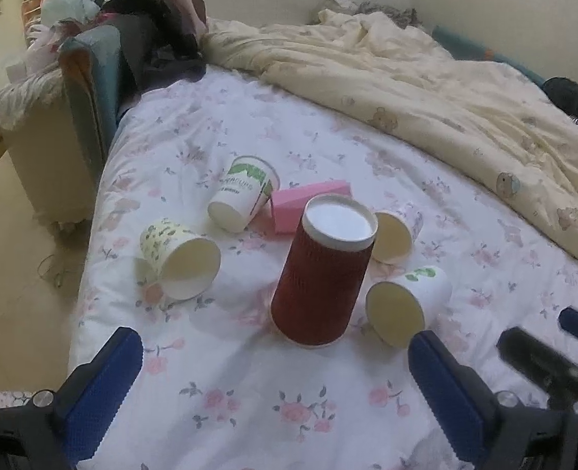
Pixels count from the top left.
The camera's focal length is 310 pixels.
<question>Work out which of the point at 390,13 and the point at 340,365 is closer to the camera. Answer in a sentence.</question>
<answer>From the camera's viewpoint, the closer of the point at 390,13 and the point at 340,365 is the point at 340,365.</answer>
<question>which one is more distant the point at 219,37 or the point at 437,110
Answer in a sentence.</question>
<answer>Comparing the point at 219,37 with the point at 437,110, the object at greater depth is the point at 219,37.</answer>
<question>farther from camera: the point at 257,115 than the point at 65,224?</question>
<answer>No.</answer>
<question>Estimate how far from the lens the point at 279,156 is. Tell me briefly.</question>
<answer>The point at 279,156 sits 53.1 cm from the camera.</answer>
